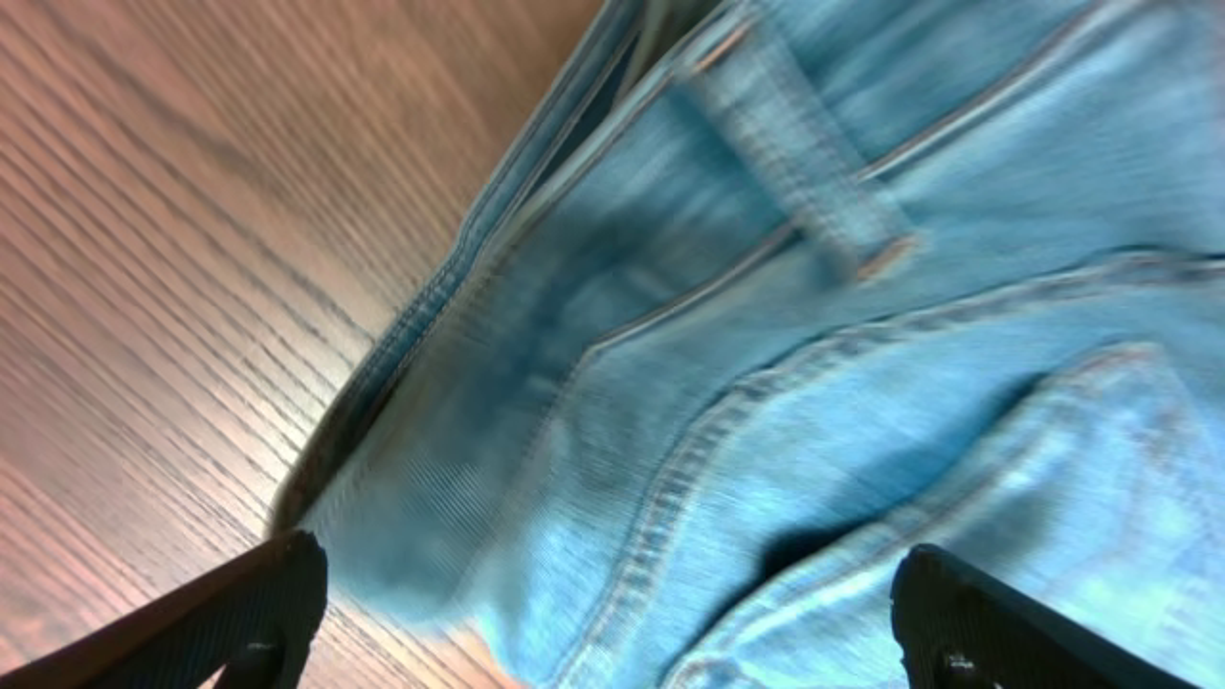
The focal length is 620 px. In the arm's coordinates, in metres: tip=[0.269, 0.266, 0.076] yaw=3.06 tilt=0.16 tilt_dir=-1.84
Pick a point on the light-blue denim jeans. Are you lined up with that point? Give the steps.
Light-blue denim jeans: at (806, 335)
Spot straight below the gripper: (603, 376)
Error right in the picture: about 0.057 m
Error up in the picture: about 0.013 m
Picture right, in the arm's axes = (cos(yaw), sin(yaw)) = (cos(3.06), sin(3.06)) = (-0.997, 0.082)
Picture up, in the arm's axes = (-sin(yaw), cos(yaw)) = (-0.082, -0.997)
Move = error right * picture right + error up * picture up = 0.057 * (-0.997, 0.082) + 0.013 * (-0.082, -0.997) = (-0.058, -0.008) m
Target = tip + move = (0.269, 0.266) + (-0.058, -0.008) = (0.211, 0.258) m
Distance to move = sqrt((-0.058)^2 + (-0.008)^2) = 0.059 m
Lined up (within 0.02 m)? 0.059 >= 0.02, so no
